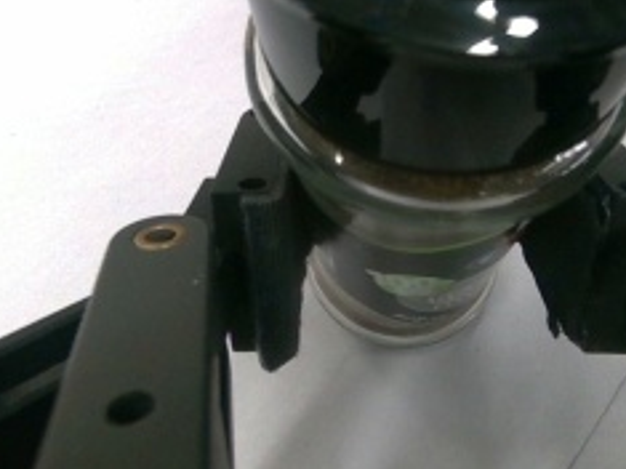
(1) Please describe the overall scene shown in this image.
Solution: A clear, rounded container with a glossy black top is positioned between the dark jaws of a gripper. The surface beneath it is pale and mostly plain, with a thin dark line near the lower right corner. A dark gripper arm with two round holes occupies the lower left.
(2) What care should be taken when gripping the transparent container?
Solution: Grip gently and keep it upright.
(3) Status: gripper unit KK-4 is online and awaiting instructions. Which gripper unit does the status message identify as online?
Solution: The status message identifies gripper unit KK-4 as online.
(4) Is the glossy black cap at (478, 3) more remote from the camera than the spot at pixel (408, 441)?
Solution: No.
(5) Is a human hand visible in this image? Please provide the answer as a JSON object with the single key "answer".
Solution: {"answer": "no"}
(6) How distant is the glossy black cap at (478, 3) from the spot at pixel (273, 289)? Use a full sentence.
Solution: Measured point to point, the spot at pixel (273, 289) and the glossy black cap at (478, 3) are 0.040 metres apart.
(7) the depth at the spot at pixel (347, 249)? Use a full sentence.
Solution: The spot at pixel (347, 249) appears at a camera distance of 0.069 metres.
